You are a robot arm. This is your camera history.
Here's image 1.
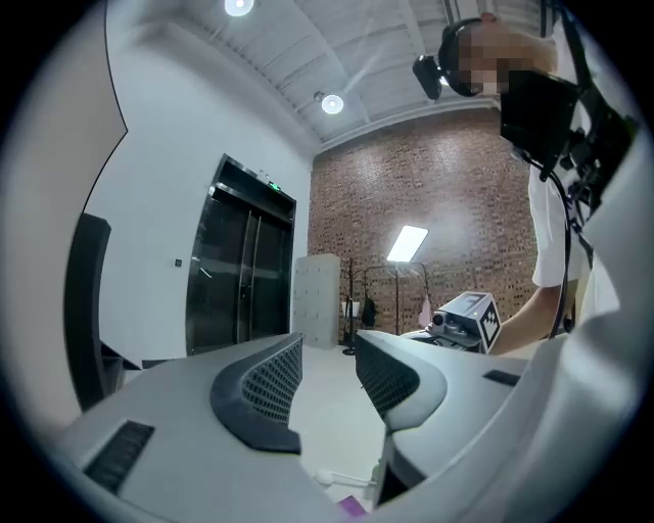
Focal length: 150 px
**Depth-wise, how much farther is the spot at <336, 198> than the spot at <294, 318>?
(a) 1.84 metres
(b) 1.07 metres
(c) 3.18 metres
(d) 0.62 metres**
d

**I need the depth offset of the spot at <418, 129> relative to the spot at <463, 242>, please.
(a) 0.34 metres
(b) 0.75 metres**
b

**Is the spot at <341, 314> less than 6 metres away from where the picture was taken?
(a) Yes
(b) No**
a

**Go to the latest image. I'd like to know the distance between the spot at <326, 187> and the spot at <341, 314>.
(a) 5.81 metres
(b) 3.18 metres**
b

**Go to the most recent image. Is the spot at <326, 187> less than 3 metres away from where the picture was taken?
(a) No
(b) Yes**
a

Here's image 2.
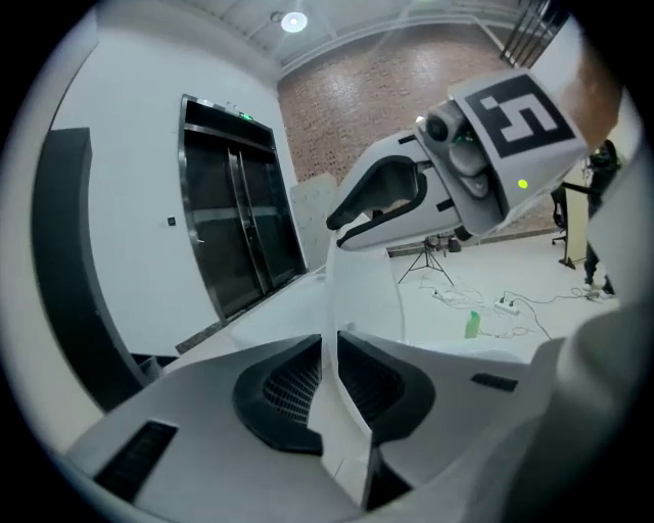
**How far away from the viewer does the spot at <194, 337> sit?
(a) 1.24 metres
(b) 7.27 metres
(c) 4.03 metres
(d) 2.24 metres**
a

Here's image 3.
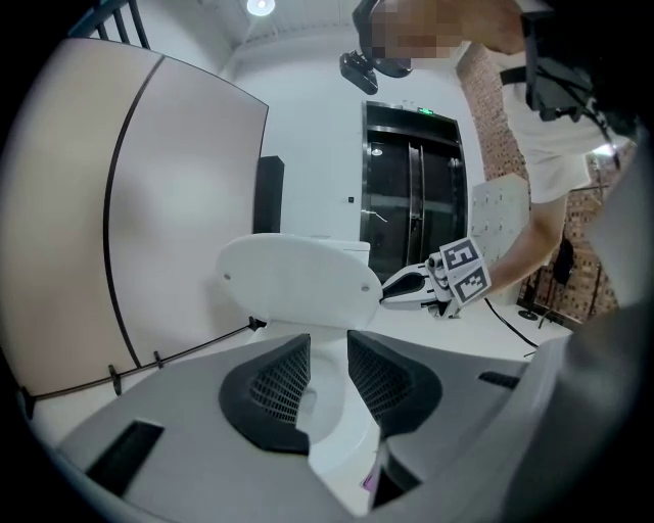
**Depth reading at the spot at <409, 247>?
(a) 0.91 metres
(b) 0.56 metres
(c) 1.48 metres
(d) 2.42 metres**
d

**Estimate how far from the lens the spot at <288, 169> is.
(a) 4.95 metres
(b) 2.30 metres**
b

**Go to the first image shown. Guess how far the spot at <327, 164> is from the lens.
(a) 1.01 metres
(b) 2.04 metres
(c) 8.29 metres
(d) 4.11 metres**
d

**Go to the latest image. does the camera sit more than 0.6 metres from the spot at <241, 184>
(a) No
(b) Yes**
b

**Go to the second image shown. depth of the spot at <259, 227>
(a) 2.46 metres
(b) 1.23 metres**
a

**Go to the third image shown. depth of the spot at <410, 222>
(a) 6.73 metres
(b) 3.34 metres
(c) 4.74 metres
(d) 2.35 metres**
d

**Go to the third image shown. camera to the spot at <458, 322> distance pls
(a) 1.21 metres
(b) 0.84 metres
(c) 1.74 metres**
a

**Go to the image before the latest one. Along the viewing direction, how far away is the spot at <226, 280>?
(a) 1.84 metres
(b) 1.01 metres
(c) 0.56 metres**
a

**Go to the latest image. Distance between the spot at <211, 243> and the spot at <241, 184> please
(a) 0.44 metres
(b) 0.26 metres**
a

